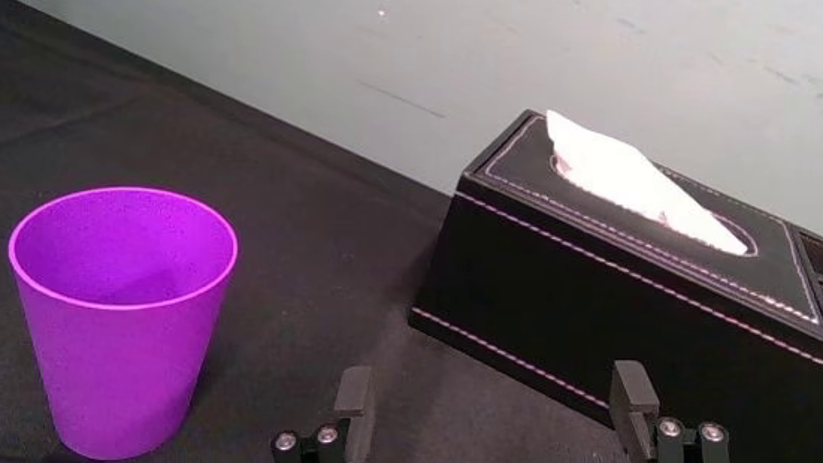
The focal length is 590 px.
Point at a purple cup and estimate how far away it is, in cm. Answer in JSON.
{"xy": [123, 269], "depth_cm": 22.2}
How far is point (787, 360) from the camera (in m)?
0.247
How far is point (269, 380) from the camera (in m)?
0.258
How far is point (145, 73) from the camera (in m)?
0.464
